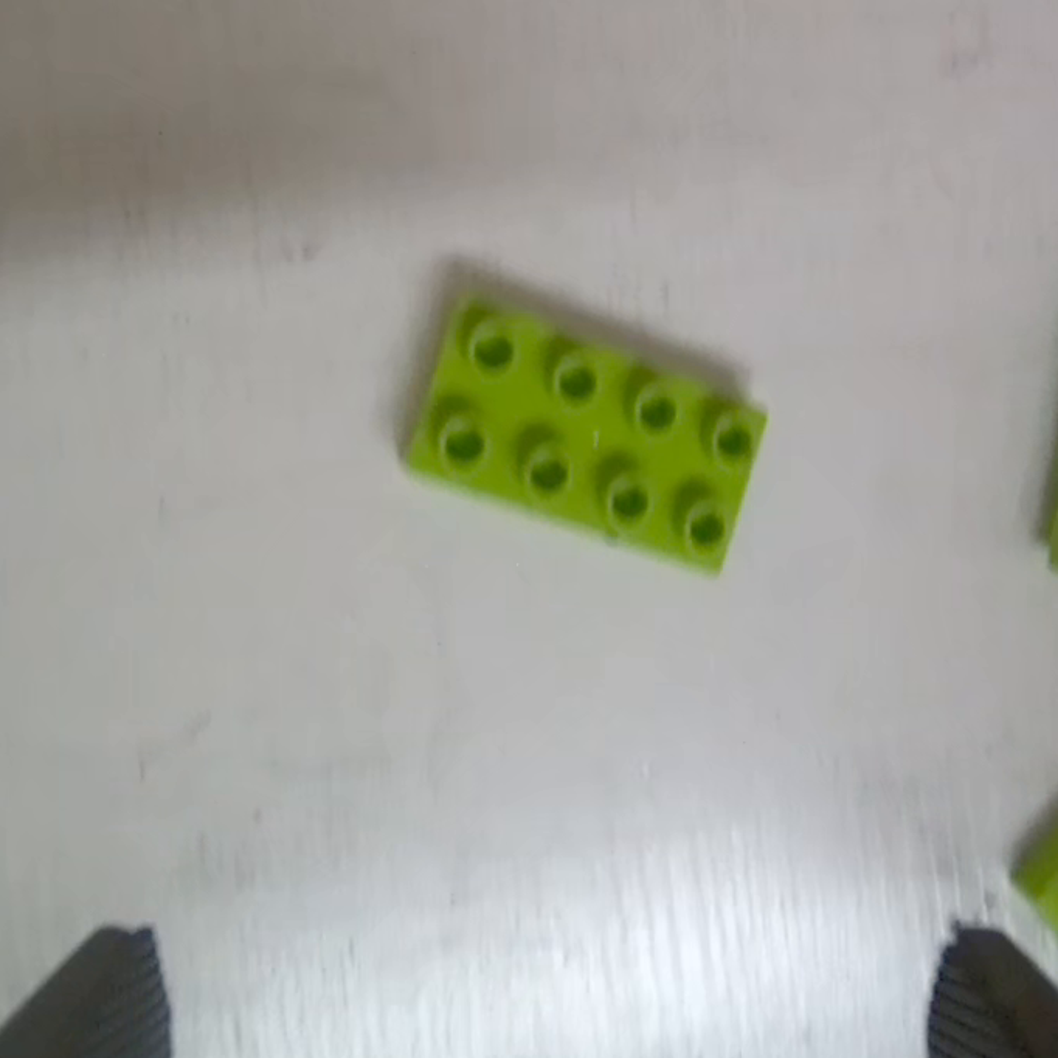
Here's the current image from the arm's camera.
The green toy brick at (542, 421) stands 0.015 m high.
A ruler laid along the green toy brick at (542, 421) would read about 0.061 m.
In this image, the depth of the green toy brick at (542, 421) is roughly 0.185 m.
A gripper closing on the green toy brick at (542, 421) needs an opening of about 0.030 m.
